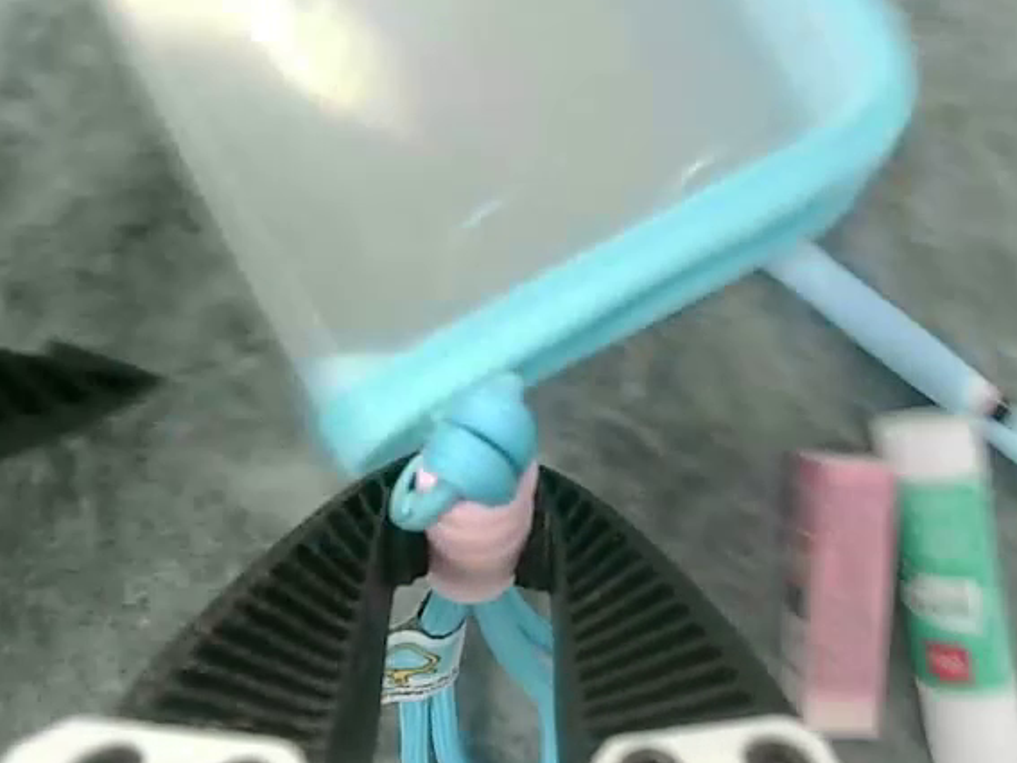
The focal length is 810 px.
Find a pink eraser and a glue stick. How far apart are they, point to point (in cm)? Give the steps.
Pink eraser: pixel (834, 587), depth ≈ 17.0 cm
Glue stick: pixel (958, 602), depth ≈ 17.1 cm
Offset in the image plane ≈ 2.7 cm
Depth offset = 17.1 − 17.0 = 0.1 cm
Total distance = √(offset in the image plane² + depth offset²) = √(2.7² + 0.1²) = 2.7 cm
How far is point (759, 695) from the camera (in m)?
0.08
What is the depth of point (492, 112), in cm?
17.7
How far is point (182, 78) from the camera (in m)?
0.17
